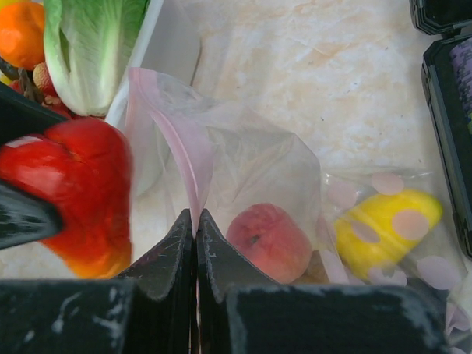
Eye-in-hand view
Compared with panning left, does panning the camera right carry more or less chance of the yellow mango-like fruit at pixel <380, 250> blocking the middle of the view?
A: more B: less
Answer:
A
Which half of the picture (right or left) would you mask so that the part of the case at pixel <463, 10> stays visible?
A: left B: right
Answer:
A
